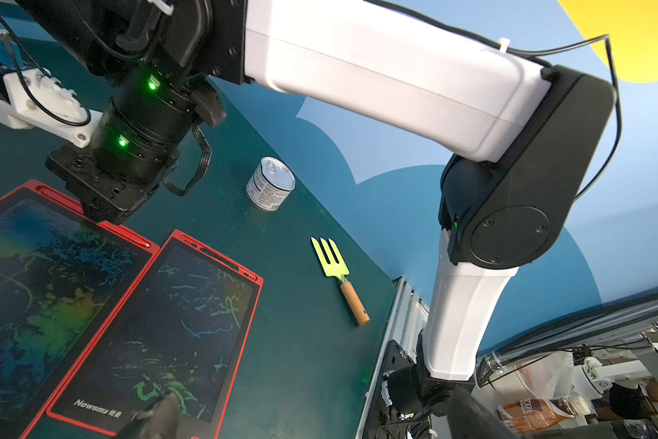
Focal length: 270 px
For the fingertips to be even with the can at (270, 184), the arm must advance 15 inches.
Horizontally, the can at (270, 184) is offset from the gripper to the left.
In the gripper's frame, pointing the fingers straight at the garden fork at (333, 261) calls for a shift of 2 inches to the right and 7 inches down.
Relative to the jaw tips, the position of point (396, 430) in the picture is lower.
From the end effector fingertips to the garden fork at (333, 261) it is 17 inches.
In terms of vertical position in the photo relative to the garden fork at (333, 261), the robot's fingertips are further down.
